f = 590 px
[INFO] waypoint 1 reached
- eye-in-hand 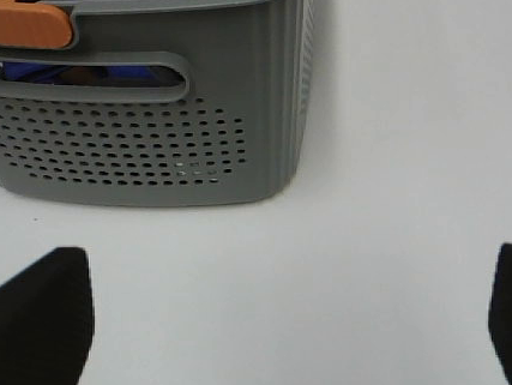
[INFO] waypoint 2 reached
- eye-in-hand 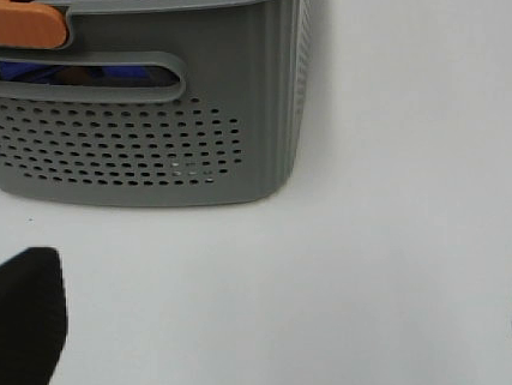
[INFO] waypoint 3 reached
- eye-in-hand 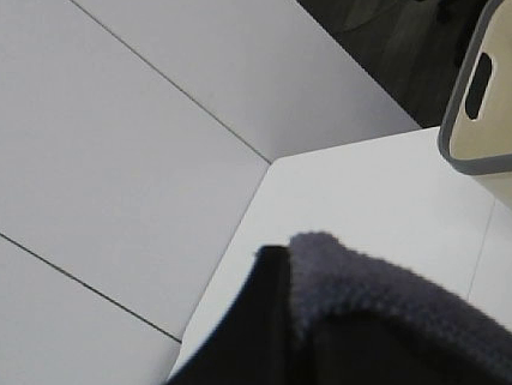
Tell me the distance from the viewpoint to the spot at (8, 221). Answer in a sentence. Relative to the camera, the spot at (8, 221) sits at a depth of 1011 millimetres.
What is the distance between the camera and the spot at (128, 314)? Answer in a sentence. The spot at (128, 314) appears at a camera distance of 1122 millimetres.
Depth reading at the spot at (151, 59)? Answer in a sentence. By my estimate, the spot at (151, 59) is 1165 millimetres from the camera.
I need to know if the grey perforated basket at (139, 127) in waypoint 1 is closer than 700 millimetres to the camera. Yes
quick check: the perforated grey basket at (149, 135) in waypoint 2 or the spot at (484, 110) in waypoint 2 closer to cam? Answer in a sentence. Comparing how far the perforated grey basket at (149, 135) in waypoint 2 and the spot at (484, 110) in waypoint 2 are from the camera, the nearer is the perforated grey basket at (149, 135) in waypoint 2.
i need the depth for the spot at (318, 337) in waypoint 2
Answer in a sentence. The spot at (318, 337) in waypoint 2 is at a depth of 379 millimetres.
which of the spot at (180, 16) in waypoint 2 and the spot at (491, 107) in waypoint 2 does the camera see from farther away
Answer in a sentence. Measured from the camera, the farther of the spot at (180, 16) in waypoint 2 and the spot at (491, 107) in waypoint 2 is the spot at (491, 107) in waypoint 2.
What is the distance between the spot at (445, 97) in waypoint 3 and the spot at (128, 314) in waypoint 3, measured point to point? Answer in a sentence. As the crow flies, the spot at (445, 97) in waypoint 3 to the spot at (128, 314) in waypoint 3 is 1575 millimetres.
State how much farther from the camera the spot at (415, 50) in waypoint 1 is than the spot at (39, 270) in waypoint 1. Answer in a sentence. Compared with the spot at (39, 270) in waypoint 1, the spot at (415, 50) in waypoint 1 is farther from the lens by 424 millimetres.
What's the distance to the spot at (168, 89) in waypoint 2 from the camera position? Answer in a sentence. The photo places the spot at (168, 89) in waypoint 2 at a depth of 328 millimetres.
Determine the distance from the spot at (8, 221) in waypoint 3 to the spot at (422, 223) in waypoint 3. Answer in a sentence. In the real scene, the spot at (8, 221) in waypoint 3 and the spot at (422, 223) in waypoint 3 are separated by 662 millimetres, point to point.
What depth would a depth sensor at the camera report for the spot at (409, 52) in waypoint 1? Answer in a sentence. Relative to the camera, the spot at (409, 52) in waypoint 1 sits at a depth of 531 millimetres.
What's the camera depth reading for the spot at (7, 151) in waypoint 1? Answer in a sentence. The camera is separated from the spot at (7, 151) in waypoint 1 by 396 millimetres.
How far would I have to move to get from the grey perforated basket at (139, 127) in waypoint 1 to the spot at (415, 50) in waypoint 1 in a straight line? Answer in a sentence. The distance from the grey perforated basket at (139, 127) in waypoint 1 to the spot at (415, 50) in waypoint 1 is 293 millimetres.
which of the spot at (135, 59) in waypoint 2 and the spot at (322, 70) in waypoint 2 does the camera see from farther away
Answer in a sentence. Of the spot at (135, 59) in waypoint 2 and the spot at (322, 70) in waypoint 2, the more remote from the camera is the spot at (322, 70) in waypoint 2.
